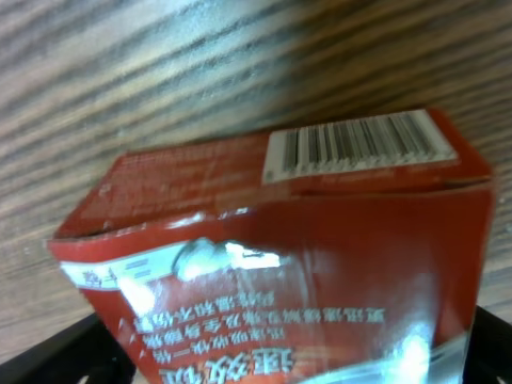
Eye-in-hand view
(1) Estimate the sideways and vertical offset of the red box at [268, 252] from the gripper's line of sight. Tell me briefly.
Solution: You'd go 0.3 centimeters to the left and 3.9 centimeters up.
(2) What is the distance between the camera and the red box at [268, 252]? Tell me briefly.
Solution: Maybe 5.6 centimeters.
